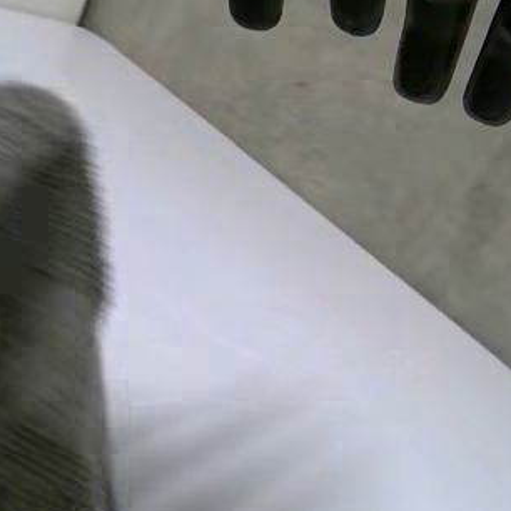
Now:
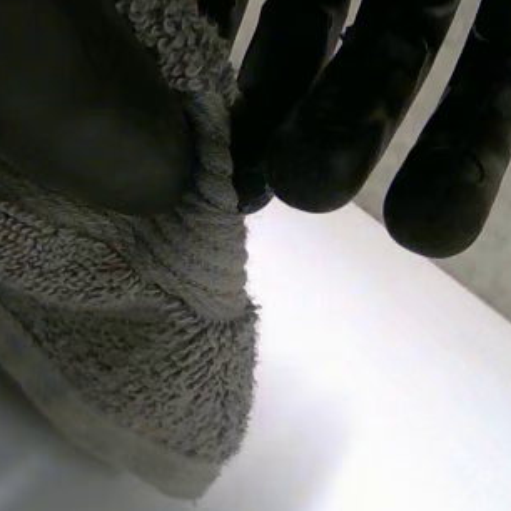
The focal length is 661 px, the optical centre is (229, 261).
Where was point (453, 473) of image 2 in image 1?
out of view
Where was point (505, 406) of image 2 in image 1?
out of view
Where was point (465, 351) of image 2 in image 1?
out of view
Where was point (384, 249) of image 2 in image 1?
out of view
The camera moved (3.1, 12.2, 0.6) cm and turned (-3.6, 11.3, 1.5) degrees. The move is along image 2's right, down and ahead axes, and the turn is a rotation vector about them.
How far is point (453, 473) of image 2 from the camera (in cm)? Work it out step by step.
Same point in image 1: out of view, so can't triangulate
Depth by eye ~ 35.6 cm
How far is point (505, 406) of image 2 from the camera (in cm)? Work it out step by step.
Same point in image 1: out of view, so can't triangulate
Depth by eye ~ 45.2 cm
